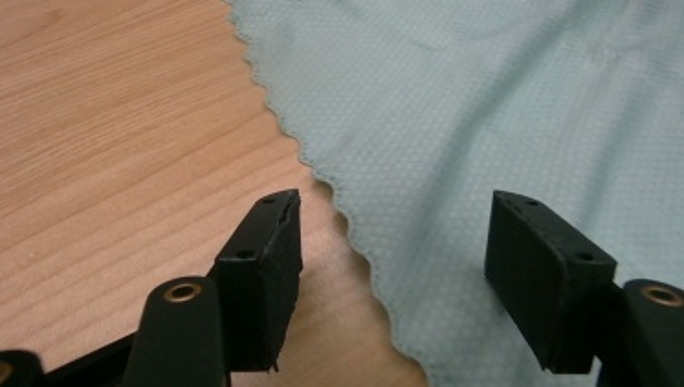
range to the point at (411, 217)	105 mm
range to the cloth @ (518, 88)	148 mm
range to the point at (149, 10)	175 mm
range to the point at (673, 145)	132 mm
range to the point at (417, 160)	131 mm
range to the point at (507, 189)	112 mm
